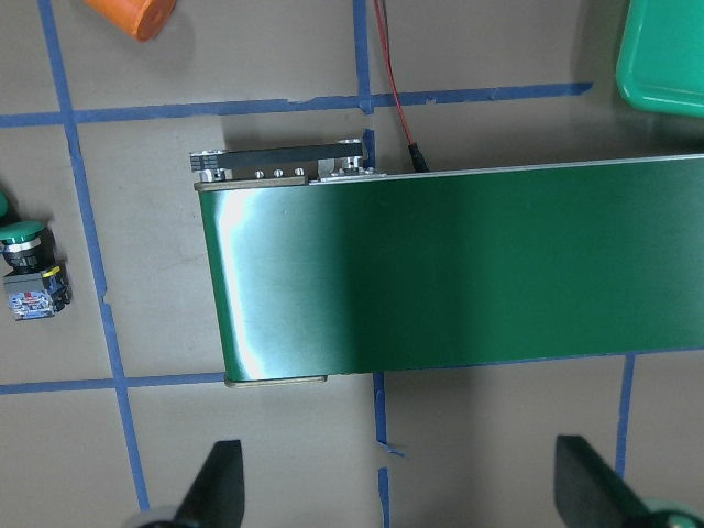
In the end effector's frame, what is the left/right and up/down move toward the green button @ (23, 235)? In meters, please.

left 0.277; up 0.053

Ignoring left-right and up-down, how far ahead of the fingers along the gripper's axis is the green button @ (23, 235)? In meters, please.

0.249

